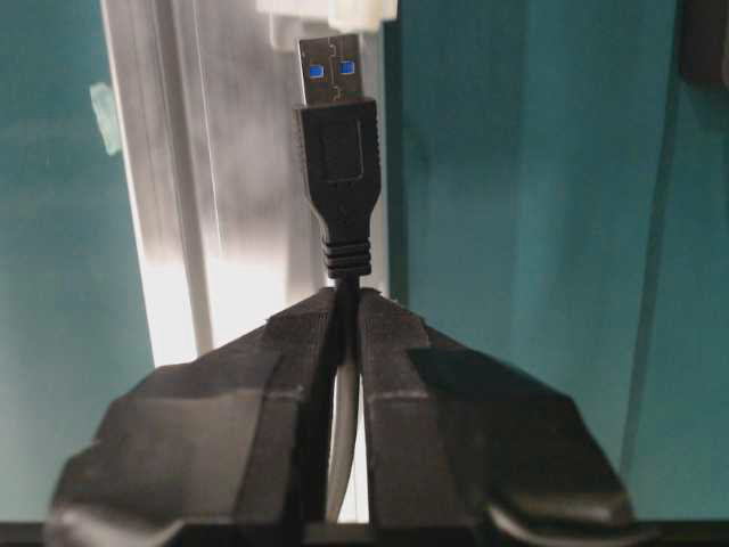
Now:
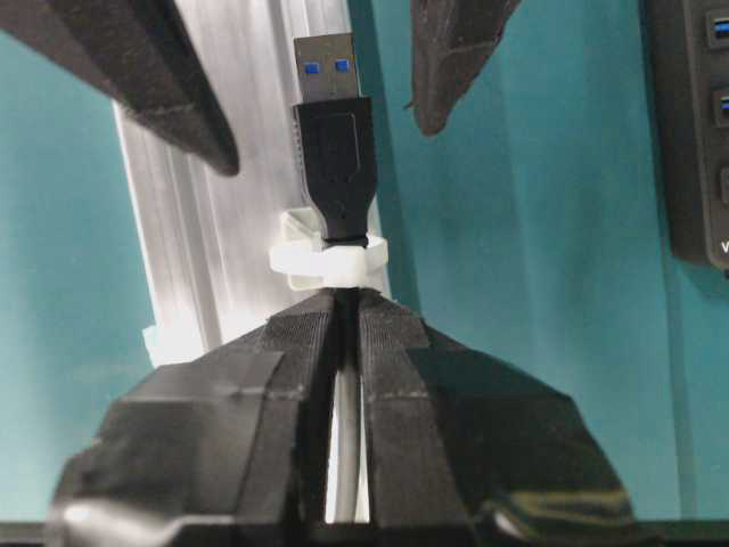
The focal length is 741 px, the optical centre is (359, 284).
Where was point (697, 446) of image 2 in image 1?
[662, 281]
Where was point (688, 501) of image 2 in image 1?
[642, 335]
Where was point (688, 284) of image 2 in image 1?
[689, 111]
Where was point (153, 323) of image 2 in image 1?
[102, 82]
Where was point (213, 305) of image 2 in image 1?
[179, 62]
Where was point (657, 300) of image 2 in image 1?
[654, 125]
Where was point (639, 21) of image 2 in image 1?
out of view
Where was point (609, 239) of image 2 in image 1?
[619, 51]
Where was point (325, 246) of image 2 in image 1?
moved
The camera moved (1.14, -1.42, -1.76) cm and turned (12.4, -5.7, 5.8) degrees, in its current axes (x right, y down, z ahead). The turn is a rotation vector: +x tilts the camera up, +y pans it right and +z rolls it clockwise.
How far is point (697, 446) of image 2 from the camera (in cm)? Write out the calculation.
Match in image 1: (662, 281)
Lens distortion: small
With the camera's turn undone = (662, 281) rotated by (-12.4, 5.7, -5.8) degrees = (765, 410)
Parallax in x = 765 - 697 = 68 px
Pixels from centre = 765 - 359 = 406 px
Depth = (focal length × move right - pixels from centre × move ahead) / parallax = (741 × 1.14 - 406 × (-1.76)) / 68 = (844.74 - (-714.56)) / 68 = 1559.3 / 68 = 22.9 cm
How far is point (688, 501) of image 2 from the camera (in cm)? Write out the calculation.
Match in image 1: (642, 335)
Lens distortion: small
With the camera's turn undone = (642, 335) rotated by (-12.4, 5.7, -5.8) degrees = (755, 471)
Parallax in x = 755 - 688 = 67 px
Pixels from centre = 755 - 359 = 396 px
Depth = (focal length × move right - pixels from centre × move ahead) / parallax = (741 × 1.14 - 396 × (-1.76)) / 67 = (844.74 - (-696.96)) / 67 = 1541.7 / 67 = 23.0 cm
